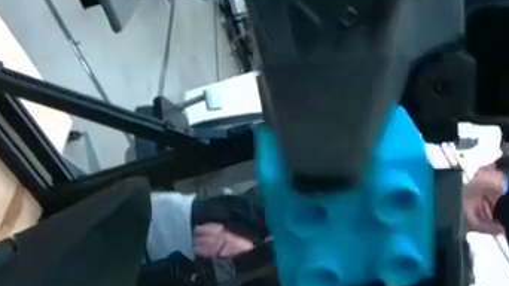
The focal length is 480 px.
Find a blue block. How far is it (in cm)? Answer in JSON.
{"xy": [354, 237], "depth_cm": 9.2}
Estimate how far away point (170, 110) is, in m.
2.234
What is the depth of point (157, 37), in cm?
426.9
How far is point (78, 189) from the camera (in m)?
0.621
